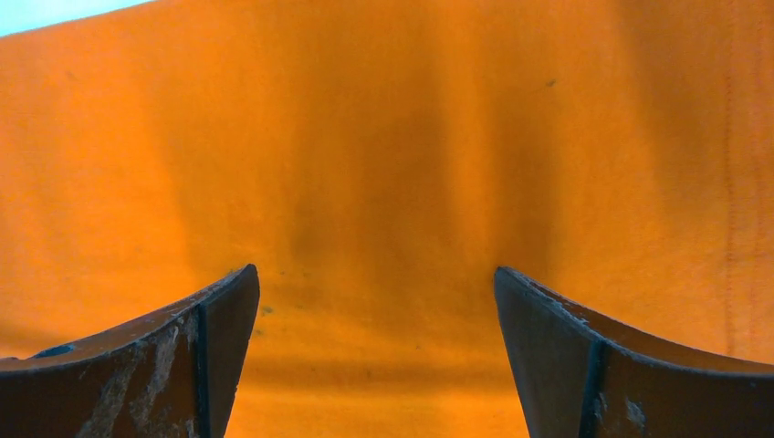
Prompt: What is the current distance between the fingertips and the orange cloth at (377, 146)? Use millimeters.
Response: approximately 49 mm

